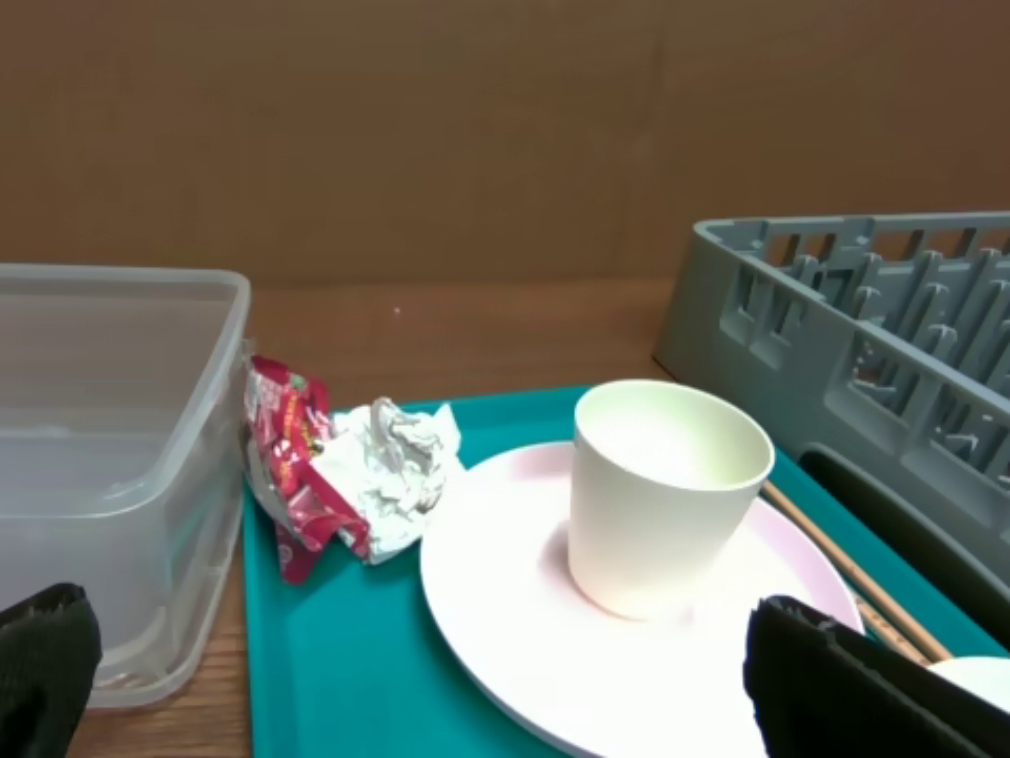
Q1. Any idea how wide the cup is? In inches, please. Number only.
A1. 2.6

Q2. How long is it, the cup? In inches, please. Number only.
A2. 3.7

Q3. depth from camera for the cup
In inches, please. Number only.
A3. 9.7

